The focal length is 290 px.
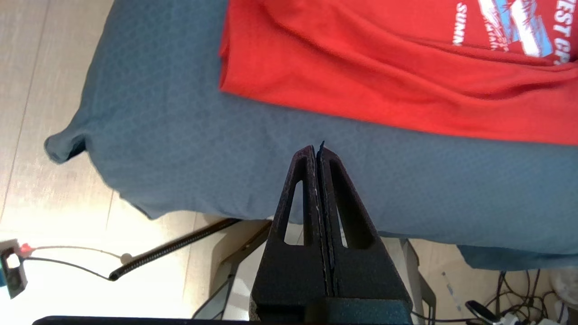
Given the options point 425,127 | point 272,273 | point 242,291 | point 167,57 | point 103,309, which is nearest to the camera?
point 272,273

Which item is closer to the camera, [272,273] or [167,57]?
[272,273]

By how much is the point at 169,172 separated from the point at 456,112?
263 millimetres

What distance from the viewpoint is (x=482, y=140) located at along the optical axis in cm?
29.8

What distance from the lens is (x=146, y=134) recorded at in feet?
0.736

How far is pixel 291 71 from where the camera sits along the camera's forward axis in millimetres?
214

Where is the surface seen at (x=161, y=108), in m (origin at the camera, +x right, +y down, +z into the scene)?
(-0.095, -0.043, 0.219)

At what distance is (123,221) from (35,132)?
0.934 ft

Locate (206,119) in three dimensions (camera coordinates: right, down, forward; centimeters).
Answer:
(-6.2, -3.6, 22.4)

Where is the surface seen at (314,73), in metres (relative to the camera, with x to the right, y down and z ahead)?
(0.020, -0.070, 0.221)

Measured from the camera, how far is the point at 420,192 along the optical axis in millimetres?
299

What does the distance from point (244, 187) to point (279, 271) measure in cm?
18.6

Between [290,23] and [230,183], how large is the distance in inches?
5.32

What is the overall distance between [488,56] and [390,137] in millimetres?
137

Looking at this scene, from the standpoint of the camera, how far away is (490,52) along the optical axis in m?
0.290

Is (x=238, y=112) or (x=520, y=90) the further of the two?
(x=520, y=90)

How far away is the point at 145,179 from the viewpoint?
250 millimetres

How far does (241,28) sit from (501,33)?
273mm

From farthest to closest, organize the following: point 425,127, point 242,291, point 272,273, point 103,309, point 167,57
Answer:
point 103,309
point 242,291
point 425,127
point 167,57
point 272,273

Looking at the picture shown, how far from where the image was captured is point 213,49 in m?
0.214

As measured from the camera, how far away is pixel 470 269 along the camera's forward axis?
107.8cm

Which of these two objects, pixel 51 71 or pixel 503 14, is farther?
pixel 51 71

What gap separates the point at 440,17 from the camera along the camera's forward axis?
0.269 meters
